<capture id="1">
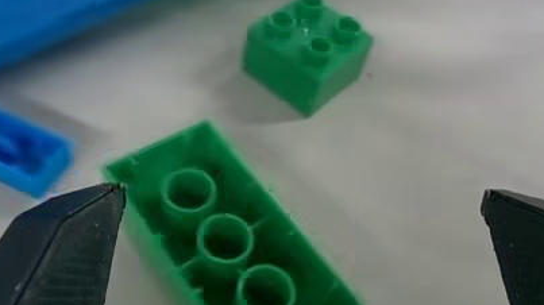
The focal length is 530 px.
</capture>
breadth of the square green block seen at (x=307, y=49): 38 mm
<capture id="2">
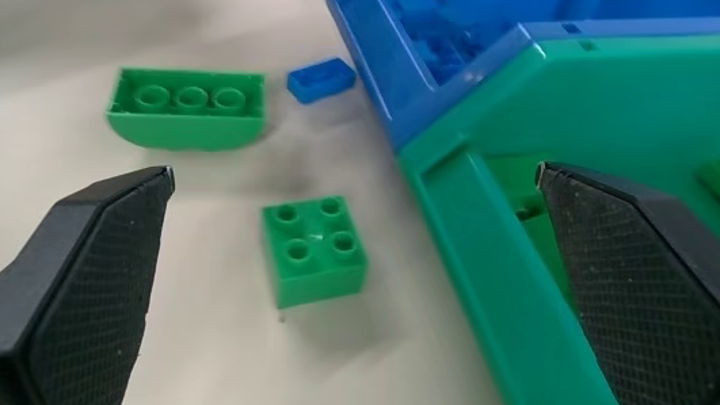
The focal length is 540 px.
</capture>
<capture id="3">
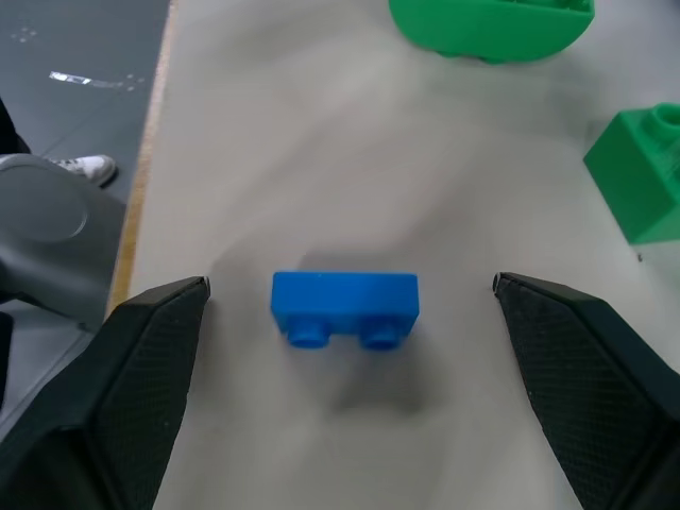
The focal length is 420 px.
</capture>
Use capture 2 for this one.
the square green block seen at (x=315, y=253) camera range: 182 mm
